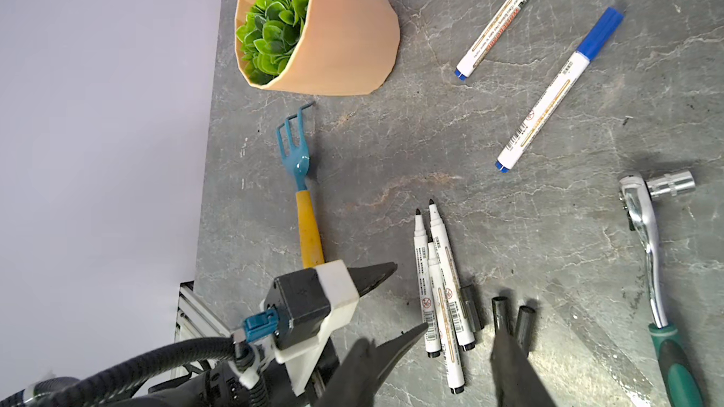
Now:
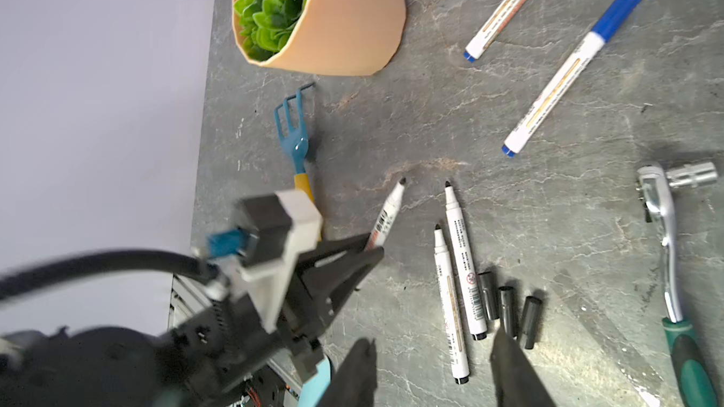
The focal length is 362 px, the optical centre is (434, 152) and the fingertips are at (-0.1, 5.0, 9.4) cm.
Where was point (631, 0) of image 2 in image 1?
[613, 22]
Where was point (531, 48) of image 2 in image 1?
[519, 65]
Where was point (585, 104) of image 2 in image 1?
[570, 118]
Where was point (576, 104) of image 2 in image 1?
[562, 118]
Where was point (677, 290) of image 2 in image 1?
[661, 296]
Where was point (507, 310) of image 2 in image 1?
[502, 319]
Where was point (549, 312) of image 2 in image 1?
[542, 321]
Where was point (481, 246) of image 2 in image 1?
[476, 257]
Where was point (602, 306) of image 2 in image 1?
[592, 314]
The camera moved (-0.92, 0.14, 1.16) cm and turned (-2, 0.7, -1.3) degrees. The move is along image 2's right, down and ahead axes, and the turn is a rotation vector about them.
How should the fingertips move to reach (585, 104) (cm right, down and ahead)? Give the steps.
Match in image 1: (570, 118)
Lens distortion: small
Without the rotation = (570, 118) rotated by (2, -0.7, 1.3) degrees = (566, 108)
Disparity in x = 566 - 585 = -19 px
Pixels from centre = 566 - 434 = 132 px
Depth = (focal length * move right - pixels from centre * move ahead) / disparity = (362 * (-0.92) - 132 * 1.16) / (-19) = (-333.04 - 153.12) / (-19) = -486.16 / (-19) = 25.6 cm
Right of the camera ≈ 10.7 cm
Down from the camera ≈ -3.1 cm
Offset = (right, down, depth) - fingertips = (10.7, -3.1, 25.6) - (-0.1, 5.0, 9.4) = (10.8, -8.1, 16.2) cm
Is that point where the fingertips would close? no
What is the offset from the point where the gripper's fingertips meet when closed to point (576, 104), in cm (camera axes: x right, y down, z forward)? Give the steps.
Match in image 1: (562, 118)
Lens distortion: small
Without the rotation = (562, 118) rotated by (2, -0.7, 1.3) degrees = (558, 108)
Disparity in x = 558 - 576 = -18 px
Pixels from centre = 558 - 434 = 124 px
Depth = (focal length * move right - pixels from centre * move ahead) / disparity = (362 * (-0.92) - 124 * 1.16) / (-18) = (-333.04 - 143.84) / (-18) = -476.88 / (-18) = 26.5 cm
Right of the camera ≈ 10.4 cm
Down from the camera ≈ -3.3 cm
Offset = (right, down, depth) - fingertips = (10.4, -3.3, 26.5) - (-0.1, 5.0, 9.4) = (10.5, -8.3, 17.1) cm
Is that point where the fingertips would close? no
